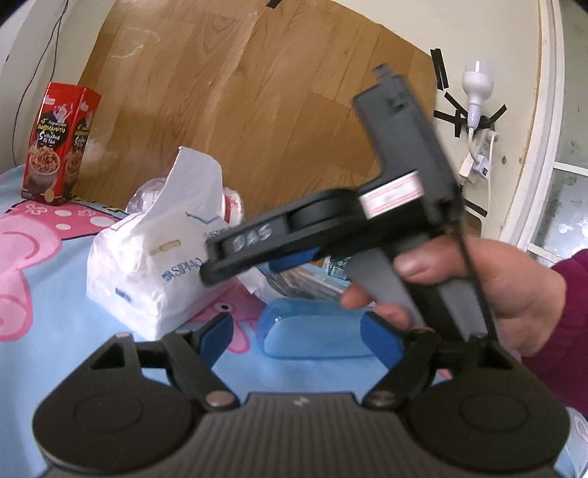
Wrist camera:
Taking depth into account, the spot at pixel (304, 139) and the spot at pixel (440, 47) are 0.437 m apart.
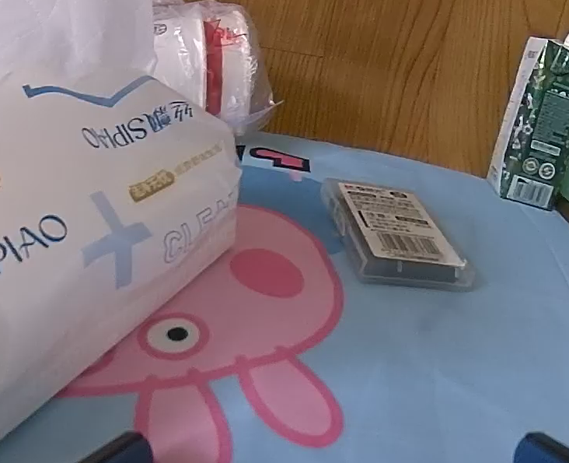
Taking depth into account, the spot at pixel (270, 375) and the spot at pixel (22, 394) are 0.081 m apart.
